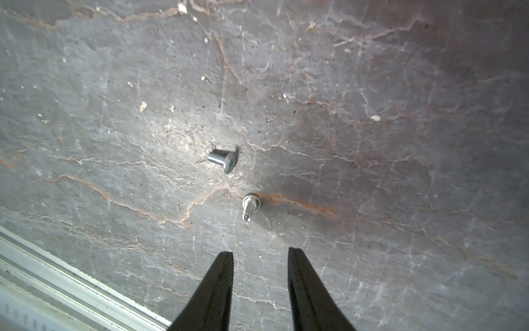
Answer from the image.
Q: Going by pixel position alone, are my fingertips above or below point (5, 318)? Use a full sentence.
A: In the shot, the fingertips are above point (5, 318).
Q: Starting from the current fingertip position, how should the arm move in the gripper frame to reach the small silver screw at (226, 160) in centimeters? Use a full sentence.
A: The TCP reaches the small silver screw at (226, 160) after a tool-frame translation of 2.0 centimeters to the left, 4.2 centimeters up and 2.9 centimeters forward.
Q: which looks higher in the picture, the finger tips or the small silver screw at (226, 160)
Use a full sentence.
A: In the picture, the small silver screw at (226, 160) appears higher than the finger tips.
